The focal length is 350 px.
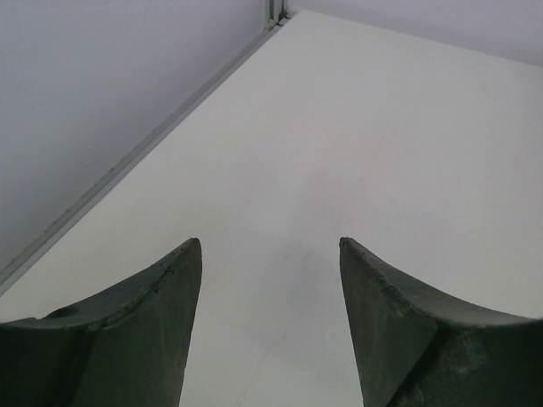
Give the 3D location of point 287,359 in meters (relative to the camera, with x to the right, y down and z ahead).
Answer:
(0.012, 0.118, 0.259)

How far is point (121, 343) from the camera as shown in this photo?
0.072 meters

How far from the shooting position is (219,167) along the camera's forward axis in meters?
0.378

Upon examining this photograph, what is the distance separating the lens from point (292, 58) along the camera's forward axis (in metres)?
0.507

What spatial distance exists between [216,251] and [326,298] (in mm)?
106

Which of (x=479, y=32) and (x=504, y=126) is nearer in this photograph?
(x=504, y=126)

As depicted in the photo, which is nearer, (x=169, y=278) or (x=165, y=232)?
(x=169, y=278)

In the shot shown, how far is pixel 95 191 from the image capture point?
1.347ft

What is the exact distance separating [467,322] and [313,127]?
37.2 cm

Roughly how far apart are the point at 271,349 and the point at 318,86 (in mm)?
342

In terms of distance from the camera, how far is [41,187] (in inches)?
14.13

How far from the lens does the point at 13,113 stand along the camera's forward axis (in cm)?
30.9

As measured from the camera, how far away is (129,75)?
40.4cm

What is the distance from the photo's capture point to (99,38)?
1.160 feet

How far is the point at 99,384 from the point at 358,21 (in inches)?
25.08

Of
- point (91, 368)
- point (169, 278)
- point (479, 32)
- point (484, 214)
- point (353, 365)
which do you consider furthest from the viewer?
point (479, 32)

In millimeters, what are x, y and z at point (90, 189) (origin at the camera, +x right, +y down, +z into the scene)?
(-217, -17, 415)

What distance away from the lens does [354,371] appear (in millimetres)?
253

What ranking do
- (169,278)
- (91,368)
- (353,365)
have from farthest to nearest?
(353,365) > (169,278) > (91,368)

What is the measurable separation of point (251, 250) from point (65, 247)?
0.174 metres

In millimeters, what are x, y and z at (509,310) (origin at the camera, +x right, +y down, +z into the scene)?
(195, 88, 277)

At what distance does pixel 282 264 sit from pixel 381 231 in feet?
0.326

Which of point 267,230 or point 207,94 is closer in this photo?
point 267,230
